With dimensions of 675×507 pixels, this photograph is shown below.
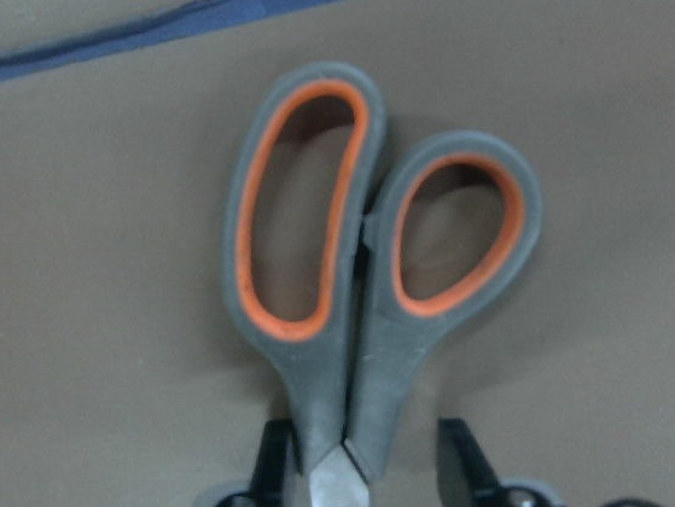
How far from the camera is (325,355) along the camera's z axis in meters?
0.137

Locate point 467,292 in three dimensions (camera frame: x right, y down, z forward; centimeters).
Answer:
(3.2, 1.0, 14.0)

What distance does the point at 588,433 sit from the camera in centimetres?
15.6

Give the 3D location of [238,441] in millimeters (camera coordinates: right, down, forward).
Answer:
(-26, 50, 149)

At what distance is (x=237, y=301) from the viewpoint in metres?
0.139

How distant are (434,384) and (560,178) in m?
0.064

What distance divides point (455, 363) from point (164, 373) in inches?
3.03

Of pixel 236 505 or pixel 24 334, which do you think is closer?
pixel 236 505

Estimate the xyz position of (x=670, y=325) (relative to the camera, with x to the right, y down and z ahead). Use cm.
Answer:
(9.0, 1.9, 15.4)

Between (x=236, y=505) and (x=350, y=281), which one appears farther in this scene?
(x=350, y=281)

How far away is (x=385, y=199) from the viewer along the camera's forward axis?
13.7 cm

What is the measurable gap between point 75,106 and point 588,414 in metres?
0.157

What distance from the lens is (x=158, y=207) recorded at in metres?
0.141

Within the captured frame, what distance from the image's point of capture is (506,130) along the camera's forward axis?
0.145 metres

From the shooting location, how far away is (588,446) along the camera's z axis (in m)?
0.156

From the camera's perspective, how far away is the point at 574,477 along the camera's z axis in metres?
0.157

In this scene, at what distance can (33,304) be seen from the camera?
142mm

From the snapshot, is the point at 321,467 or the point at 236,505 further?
the point at 321,467

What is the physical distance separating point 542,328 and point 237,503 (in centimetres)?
9.0

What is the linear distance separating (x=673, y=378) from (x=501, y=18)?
0.107 meters

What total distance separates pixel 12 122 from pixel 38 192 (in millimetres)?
18
